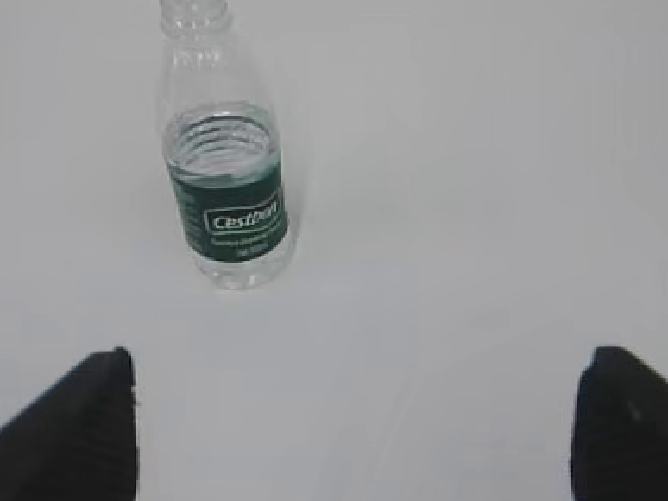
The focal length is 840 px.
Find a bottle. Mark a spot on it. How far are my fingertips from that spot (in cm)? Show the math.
Where the fingertips would meet: pixel (347, 378), depth ≈ 12.1 cm
Bottle: pixel (216, 114), depth ≈ 40.4 cm
Forward = object depth − fingertip depth = 40.4 − 12.1 = 28.3 cm
Right of the fingertips ≈ -6.5 cm
Down from the fingertips ≈ -6.6 cm
Distance = √(forward² + right² + down²) = √(28.3² + (-6.5)² + (-6.6)²) = 29.8 cm
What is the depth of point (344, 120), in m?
0.578
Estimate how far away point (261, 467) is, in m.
0.397
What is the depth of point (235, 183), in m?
0.418
